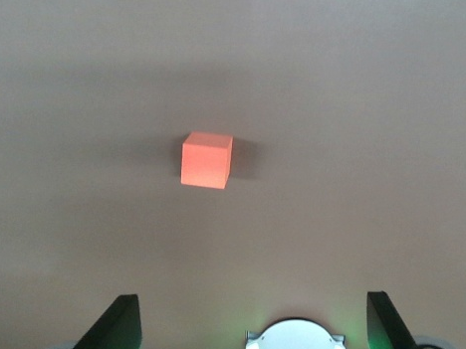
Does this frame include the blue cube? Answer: no
Do you see an orange block anywhere? Answer: yes
